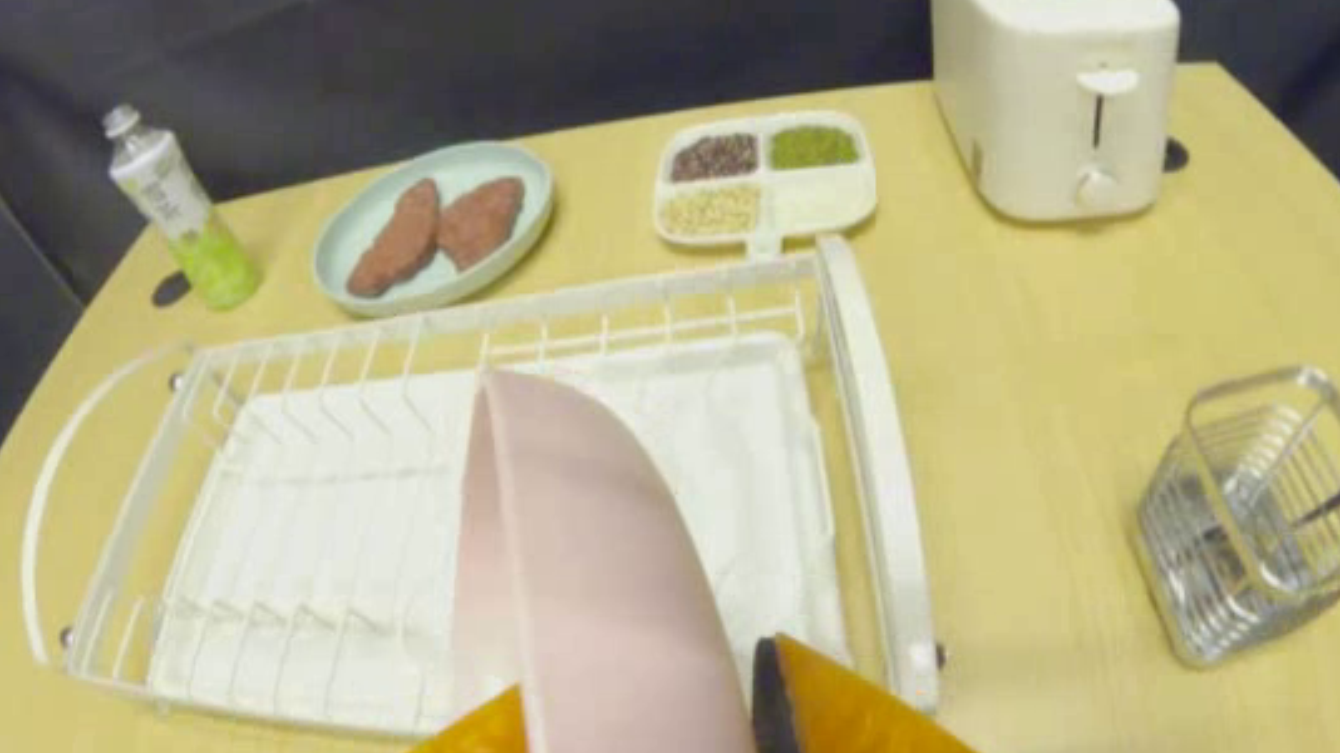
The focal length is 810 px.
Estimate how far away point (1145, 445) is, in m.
0.361
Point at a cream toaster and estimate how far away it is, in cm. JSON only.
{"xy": [1050, 69], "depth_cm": 41.2}
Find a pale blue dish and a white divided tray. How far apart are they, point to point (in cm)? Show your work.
Pale blue dish: at (432, 227), depth ≈ 61.6 cm
White divided tray: at (764, 176), depth ≈ 58.5 cm
Offset across the image ≈ 26.2 cm
Depth offset = 61.6 - 58.5 = 3.1 cm
Distance = √(offset across the image² + depth offset²) = √(26.2² + 3.1²) = 26.4 cm
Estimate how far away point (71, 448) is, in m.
0.536
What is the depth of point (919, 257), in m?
0.506
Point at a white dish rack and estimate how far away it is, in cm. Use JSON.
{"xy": [350, 503], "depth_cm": 42.8}
